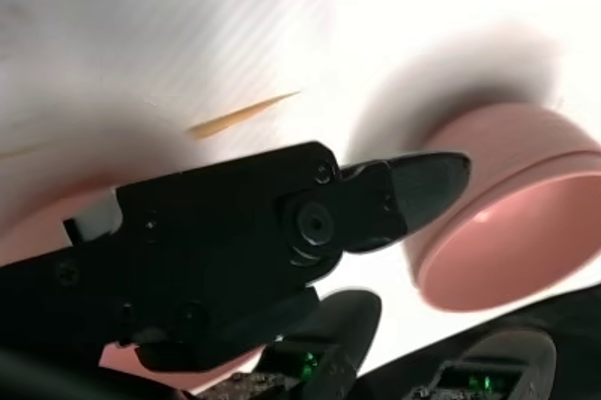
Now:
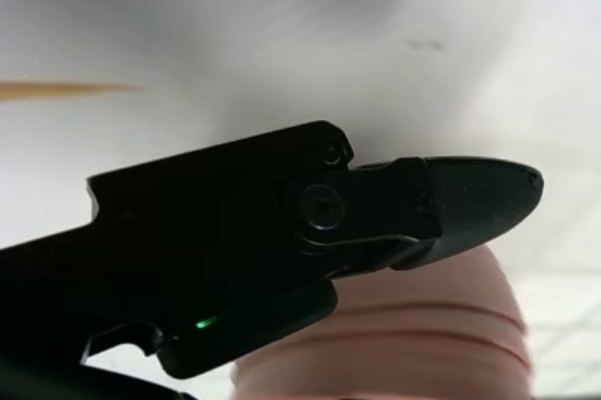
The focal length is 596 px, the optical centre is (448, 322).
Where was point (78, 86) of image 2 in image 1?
[261, 104]
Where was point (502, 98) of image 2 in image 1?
[541, 8]
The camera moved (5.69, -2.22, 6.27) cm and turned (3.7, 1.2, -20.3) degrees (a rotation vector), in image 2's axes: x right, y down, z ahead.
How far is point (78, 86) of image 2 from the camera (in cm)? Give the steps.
Match in image 1: (261, 104)
Lens distortion: too large to triangulate
Depth by eye ≈ 16.0 cm
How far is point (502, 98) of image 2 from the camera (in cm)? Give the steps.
Match in image 1: (541, 8)
Lens distortion: small
With the camera's turn undone = (541, 8) rotated by (-3.7, -1.2, 20.3) degrees = (619, 103)
Shift in x = 619 - 502 = 117 px
Pixels from centre = 619 - 448 = 171 px
Depth = (focal length × move right - pixels from centre × move ahead) / shift = (596 × 5.69 - 171 × 6.27) / 117 = (3391.24 - 1072.17) / 117 = 2319.07 / 117 = 19.8 cm
